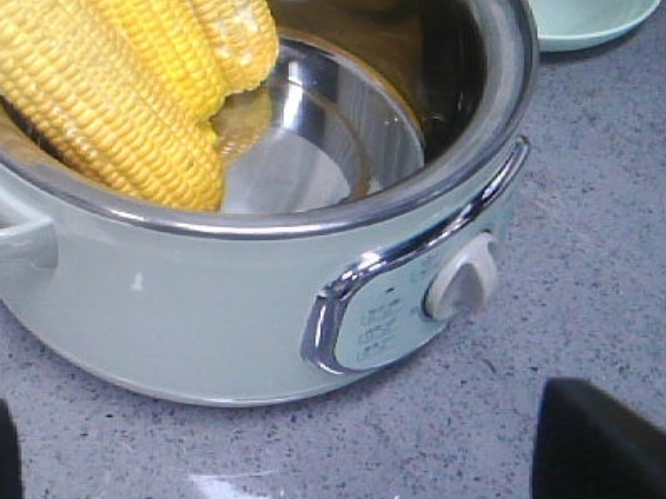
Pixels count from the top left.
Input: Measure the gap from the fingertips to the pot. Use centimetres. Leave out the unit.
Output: 16.3
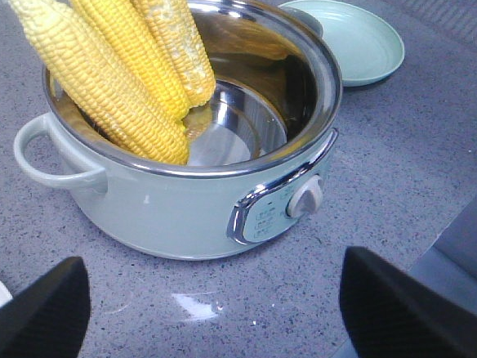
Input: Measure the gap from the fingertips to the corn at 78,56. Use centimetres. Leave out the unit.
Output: 21.6
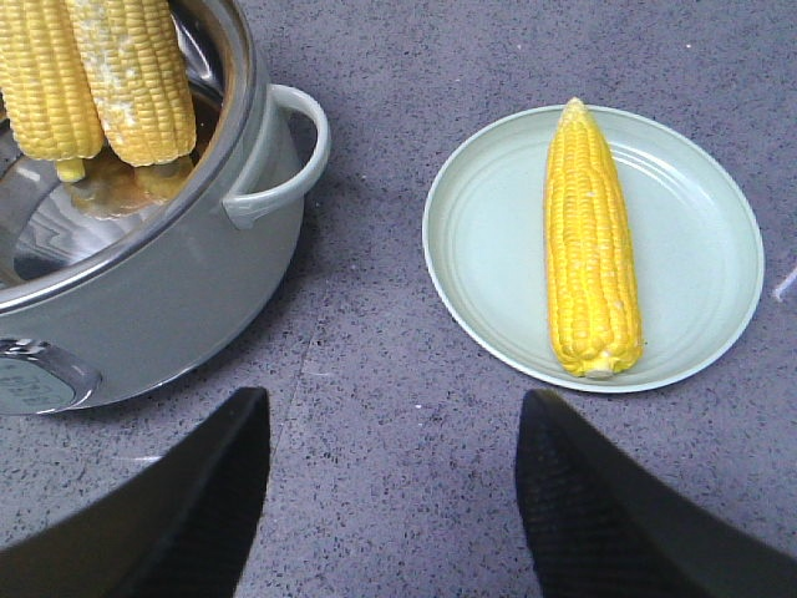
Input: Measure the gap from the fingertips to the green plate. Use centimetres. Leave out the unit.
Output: 31.9
